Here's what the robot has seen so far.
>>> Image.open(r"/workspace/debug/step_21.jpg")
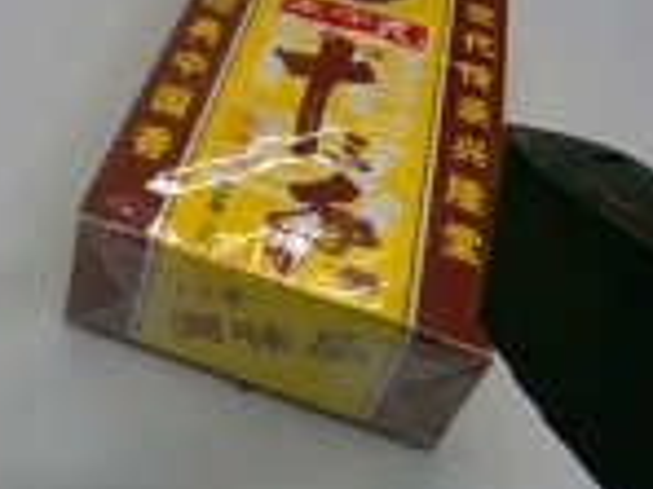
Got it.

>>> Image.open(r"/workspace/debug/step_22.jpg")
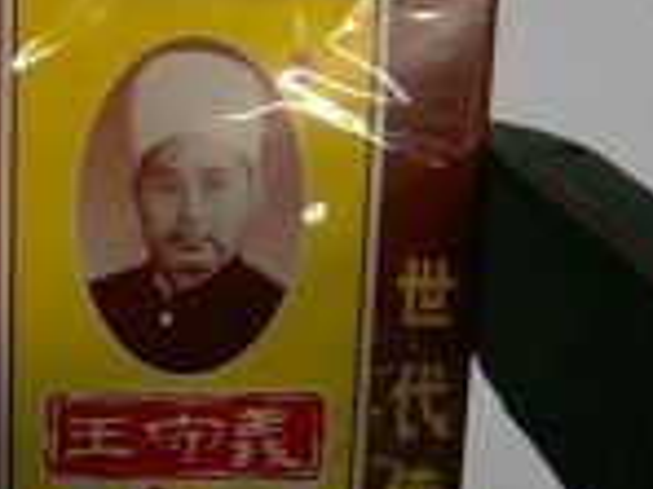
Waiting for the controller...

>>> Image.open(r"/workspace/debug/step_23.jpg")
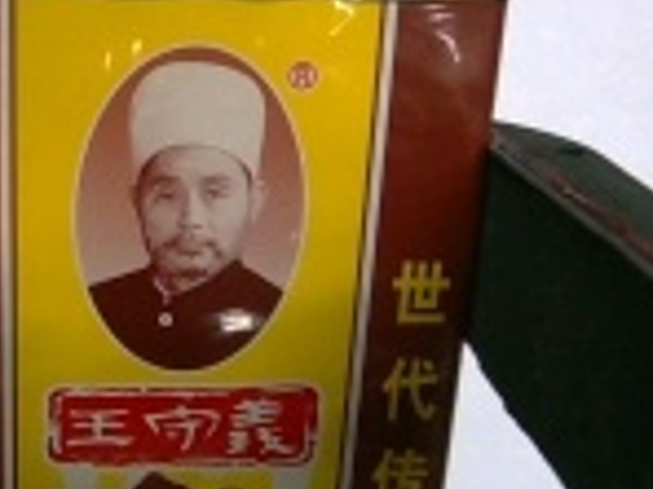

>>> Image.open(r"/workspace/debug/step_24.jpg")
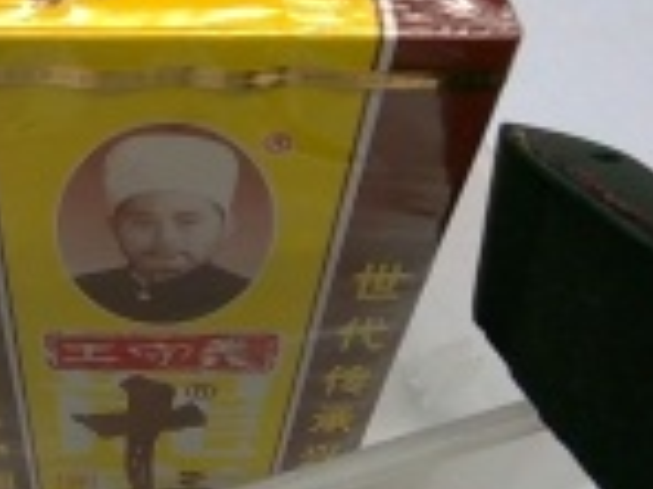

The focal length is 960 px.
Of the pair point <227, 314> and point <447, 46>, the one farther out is point <227, 314>.
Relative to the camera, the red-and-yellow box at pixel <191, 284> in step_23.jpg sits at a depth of 9 centimetres.
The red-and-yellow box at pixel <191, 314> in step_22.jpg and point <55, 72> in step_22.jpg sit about 3 centimetres from each other.
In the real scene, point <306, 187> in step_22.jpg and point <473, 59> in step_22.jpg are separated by 2 centimetres, point to point.
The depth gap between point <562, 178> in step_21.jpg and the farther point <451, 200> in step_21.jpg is 6 centimetres.
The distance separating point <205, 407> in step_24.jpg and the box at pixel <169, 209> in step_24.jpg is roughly 4 centimetres.
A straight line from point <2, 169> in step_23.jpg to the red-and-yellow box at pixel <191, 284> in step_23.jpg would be 2 centimetres long.
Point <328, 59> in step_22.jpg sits 9 centimetres from the camera.
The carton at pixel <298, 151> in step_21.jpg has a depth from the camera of 15 centimetres.
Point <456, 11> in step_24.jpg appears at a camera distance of 8 centimetres.
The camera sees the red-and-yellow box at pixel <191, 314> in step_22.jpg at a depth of 9 centimetres.
